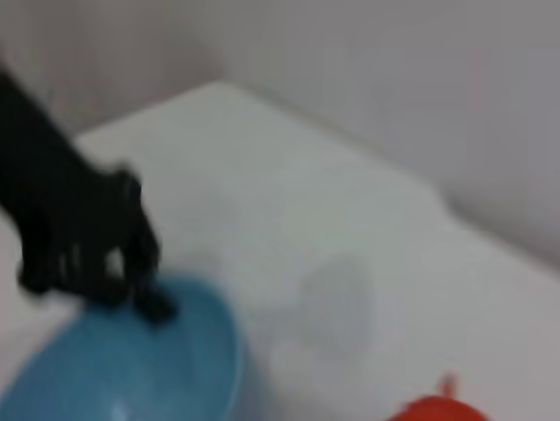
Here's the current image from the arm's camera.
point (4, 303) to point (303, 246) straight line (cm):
24
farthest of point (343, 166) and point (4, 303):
point (343, 166)
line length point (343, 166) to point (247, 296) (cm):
17
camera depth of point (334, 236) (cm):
46
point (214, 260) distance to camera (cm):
46
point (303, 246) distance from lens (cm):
46
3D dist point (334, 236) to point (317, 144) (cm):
14
